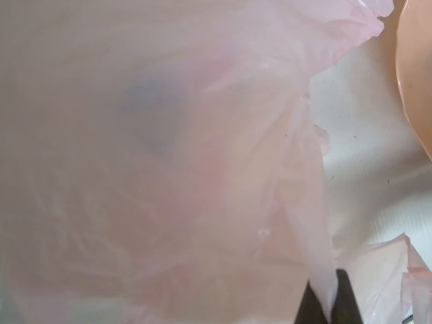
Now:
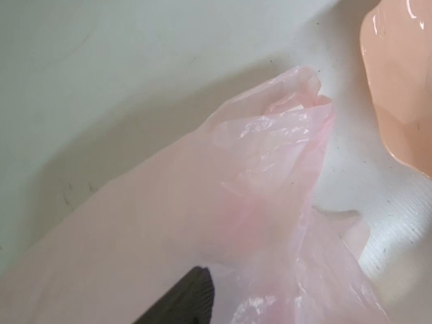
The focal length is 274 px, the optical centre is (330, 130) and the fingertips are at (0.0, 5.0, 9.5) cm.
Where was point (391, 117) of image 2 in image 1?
[397, 62]
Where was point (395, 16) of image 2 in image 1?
out of view
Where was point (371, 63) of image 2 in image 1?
[408, 4]
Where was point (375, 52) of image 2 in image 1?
out of view
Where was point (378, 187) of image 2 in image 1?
[352, 121]
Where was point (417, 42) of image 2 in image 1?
out of view
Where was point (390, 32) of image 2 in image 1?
out of view
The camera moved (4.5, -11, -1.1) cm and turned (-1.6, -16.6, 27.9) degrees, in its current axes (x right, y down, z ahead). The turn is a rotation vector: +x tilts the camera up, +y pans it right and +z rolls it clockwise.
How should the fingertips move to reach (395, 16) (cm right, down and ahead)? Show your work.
Match in image 1: out of view, so can't triangulate
Depth by eye ≈ 27.6 cm
Right of the camera ≈ 6.6 cm
Down from the camera ≈ -10.8 cm
From the fingertips = (right, down, depth) − fingertips = (6.6, -10.8, 27.6) − (0.0, 5.0, 9.5) = (6.6, -15.8, 18.1) cm
Is that point where the fingertips would close? no
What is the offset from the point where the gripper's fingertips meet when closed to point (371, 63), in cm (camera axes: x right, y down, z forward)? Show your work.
Match in image 1: (408, 4)
Lens distortion: small
Without the rotation = (408, 4) rotated by (1.6, 16.6, -27.9) degrees = (420, -63)
Parallax in y = -63 − 63 = -126 px
Pixels from centre = -63 − 130 = -193 px
Depth = (focal length × move down − pixels from centre × move ahead) ÷ parallax = (274 × (-11) − (-193) × (-1.1)) ÷ (-126) = (-3014 − 212.3) ÷ (-126) = -3226.3 ÷ (-126) = 25.6 cm
Right of the camera ≈ 3.8 cm
Down from the camera ≈ -5.9 cm
From the fingertips = (right, down, depth) − fingertips = (3.8, -5.9, 25.6) − (0.0, 5.0, 9.5) = (3.8, -10.9, 16.1) cm
Is that point where the fingertips would close? no
